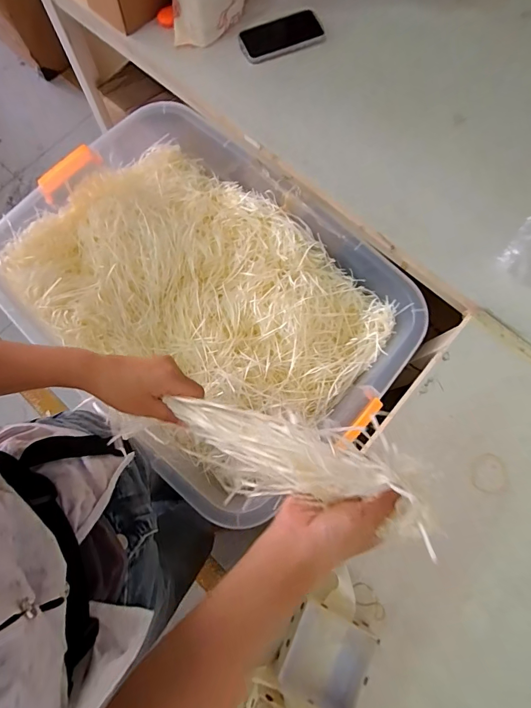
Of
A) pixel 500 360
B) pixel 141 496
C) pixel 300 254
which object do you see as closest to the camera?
pixel 141 496

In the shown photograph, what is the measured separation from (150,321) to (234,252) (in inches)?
8.05

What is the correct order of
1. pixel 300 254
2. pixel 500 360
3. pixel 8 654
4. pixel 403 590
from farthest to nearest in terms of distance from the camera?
1. pixel 300 254
2. pixel 500 360
3. pixel 403 590
4. pixel 8 654

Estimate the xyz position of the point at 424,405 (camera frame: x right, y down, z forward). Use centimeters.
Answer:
(22.9, 7.0, 59.7)

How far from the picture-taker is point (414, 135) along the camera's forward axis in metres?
0.675

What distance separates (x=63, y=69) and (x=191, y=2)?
1.109 meters

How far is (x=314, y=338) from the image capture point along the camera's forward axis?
27.55 inches

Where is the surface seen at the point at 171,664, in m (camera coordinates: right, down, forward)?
(-0.069, 0.220, 0.291)

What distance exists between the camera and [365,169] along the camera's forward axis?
66.4cm

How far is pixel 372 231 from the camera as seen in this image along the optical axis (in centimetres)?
64.2

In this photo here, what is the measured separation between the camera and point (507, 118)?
0.702 metres

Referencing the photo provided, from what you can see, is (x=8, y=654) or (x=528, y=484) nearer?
(x=8, y=654)

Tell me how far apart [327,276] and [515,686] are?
0.614m

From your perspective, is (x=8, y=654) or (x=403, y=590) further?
(x=403, y=590)

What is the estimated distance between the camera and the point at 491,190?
0.683m

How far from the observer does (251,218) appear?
28.03 inches

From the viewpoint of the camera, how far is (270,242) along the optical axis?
72.0cm

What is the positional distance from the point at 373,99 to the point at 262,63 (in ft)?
0.716

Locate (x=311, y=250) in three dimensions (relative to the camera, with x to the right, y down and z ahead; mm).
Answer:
(83, -198, 718)

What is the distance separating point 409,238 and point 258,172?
284 mm

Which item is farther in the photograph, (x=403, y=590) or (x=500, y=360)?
(x=500, y=360)

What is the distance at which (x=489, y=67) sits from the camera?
703 mm

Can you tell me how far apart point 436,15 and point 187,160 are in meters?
0.546
